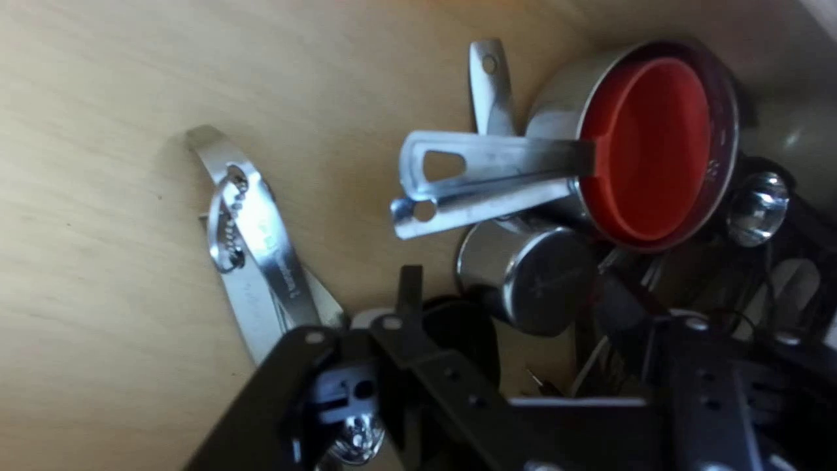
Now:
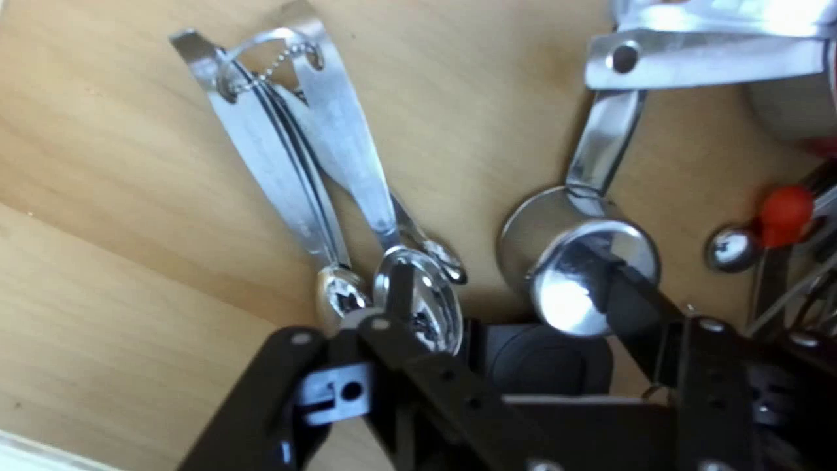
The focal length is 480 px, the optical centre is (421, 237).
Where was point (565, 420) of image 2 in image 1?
on the gripper
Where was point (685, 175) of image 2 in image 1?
hidden
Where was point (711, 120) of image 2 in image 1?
hidden
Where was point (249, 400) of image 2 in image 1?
on the gripper
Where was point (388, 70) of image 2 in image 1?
[21, 157]
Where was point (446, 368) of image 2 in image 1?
on the gripper
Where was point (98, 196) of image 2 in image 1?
out of view
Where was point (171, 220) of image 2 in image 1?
out of view
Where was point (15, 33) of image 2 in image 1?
out of view
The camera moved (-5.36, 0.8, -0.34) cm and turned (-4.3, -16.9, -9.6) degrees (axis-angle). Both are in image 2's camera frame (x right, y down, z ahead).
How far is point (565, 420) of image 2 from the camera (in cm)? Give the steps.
In image 1: it moves with the camera, so can't triangulate
Estimated depth ≈ 9.0 cm
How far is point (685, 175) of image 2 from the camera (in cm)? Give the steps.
In image 1: hidden, so can't triangulate
Estimated depth ≈ 19.1 cm
